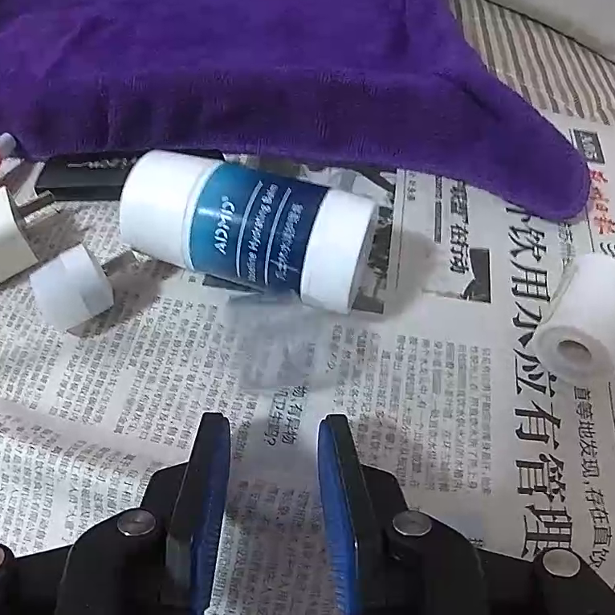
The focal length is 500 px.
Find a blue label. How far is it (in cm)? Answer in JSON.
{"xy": [253, 222], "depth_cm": 13.5}
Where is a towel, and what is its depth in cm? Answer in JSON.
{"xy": [306, 44], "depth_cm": 23.0}
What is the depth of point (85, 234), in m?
0.179
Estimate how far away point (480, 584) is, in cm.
5.9
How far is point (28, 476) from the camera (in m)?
0.125
